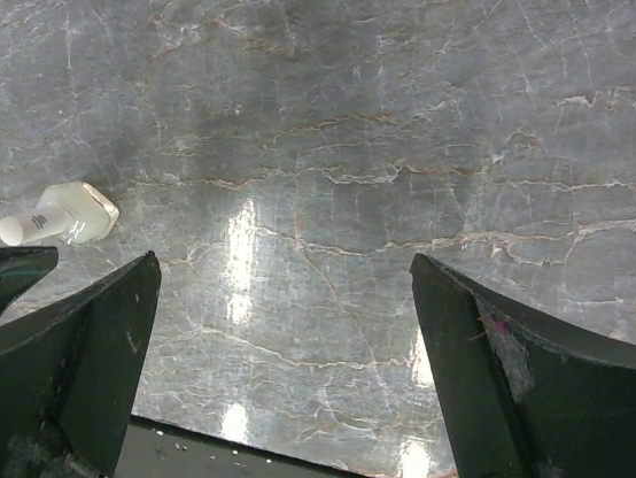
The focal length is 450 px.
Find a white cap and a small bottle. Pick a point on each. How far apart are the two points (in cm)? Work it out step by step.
White cap: at (44, 222), depth ≈ 23.0 cm
Small bottle: at (71, 213), depth ≈ 24.9 cm
Gap in the image plane ≈ 0.7 cm
Depth gap = 24.9 − 23.0 = 1.9 cm
Distance = √(gap in the image plane² + depth gap²) = √(0.7² + 1.9²) = 2.0 cm
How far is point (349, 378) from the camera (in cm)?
26.0
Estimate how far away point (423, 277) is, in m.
0.138
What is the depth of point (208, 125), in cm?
25.5
